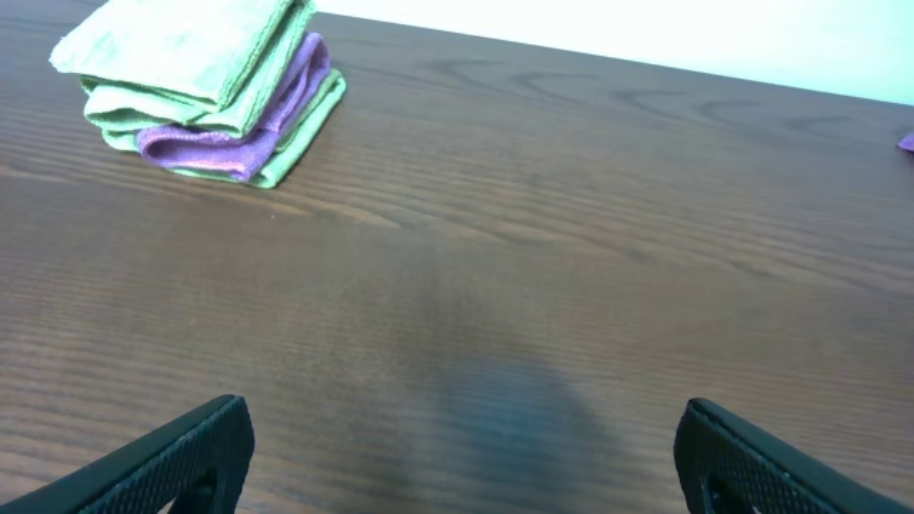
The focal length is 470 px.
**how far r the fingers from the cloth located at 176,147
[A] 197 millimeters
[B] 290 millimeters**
B

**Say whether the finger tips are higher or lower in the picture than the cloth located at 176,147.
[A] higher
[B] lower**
B

